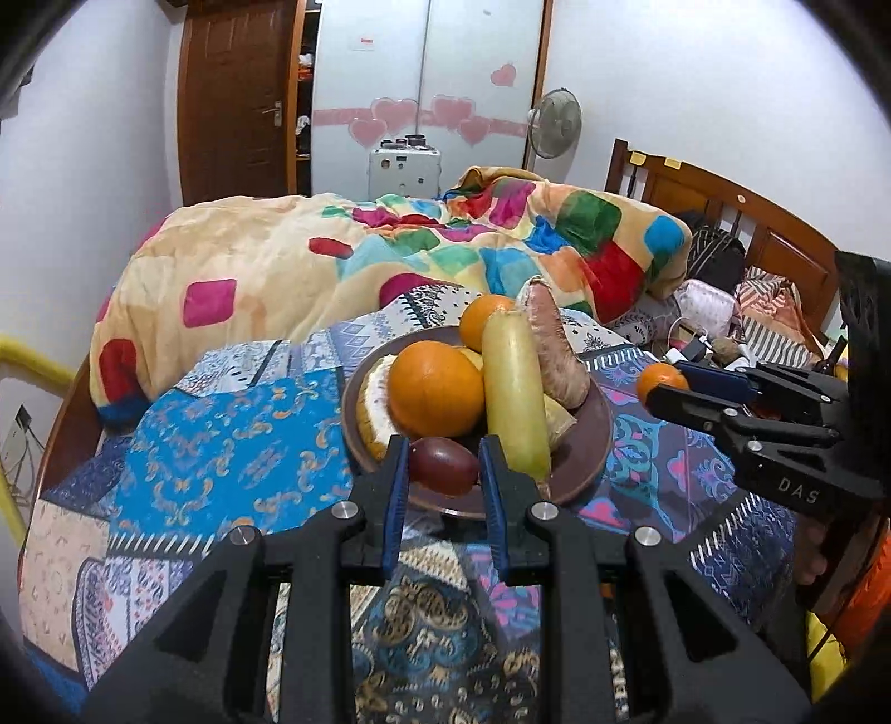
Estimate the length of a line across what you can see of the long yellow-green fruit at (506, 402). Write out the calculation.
True size ≈ 3.2 cm
Endpoints: (486, 405), (543, 398)
Apparent size = sqrt((543 - 486)^2 + (405 - 398)^2) = 57 px
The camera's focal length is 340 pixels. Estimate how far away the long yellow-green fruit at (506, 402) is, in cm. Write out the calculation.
Depth = focal length * true size / apparent size = 340 * 3.2 / 57 = 19.1 cm
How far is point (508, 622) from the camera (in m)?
0.133
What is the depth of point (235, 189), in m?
1.872
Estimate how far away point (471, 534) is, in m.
0.175
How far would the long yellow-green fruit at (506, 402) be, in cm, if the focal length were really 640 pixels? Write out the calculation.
Depth = focal length * true size / apparent size = 640 * 3.2 / 57 = 35.9 cm
